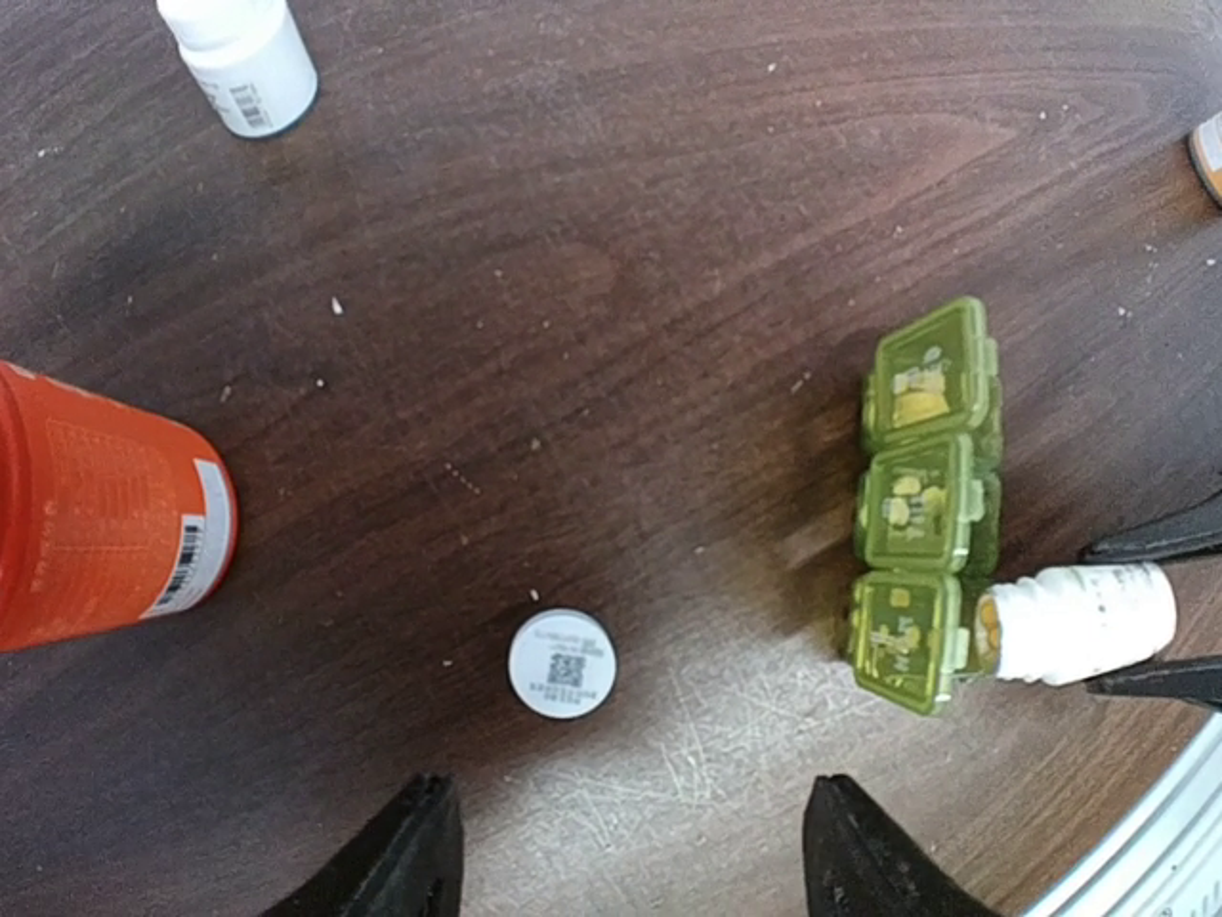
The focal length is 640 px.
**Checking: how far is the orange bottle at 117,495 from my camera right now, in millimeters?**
Approximately 94 millimeters.

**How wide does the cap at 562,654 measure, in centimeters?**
Looks like 2.6 centimeters.

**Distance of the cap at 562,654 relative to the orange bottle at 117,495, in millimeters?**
Close to 104 millimeters.

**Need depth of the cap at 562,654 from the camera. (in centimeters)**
Around 14.9 centimeters.

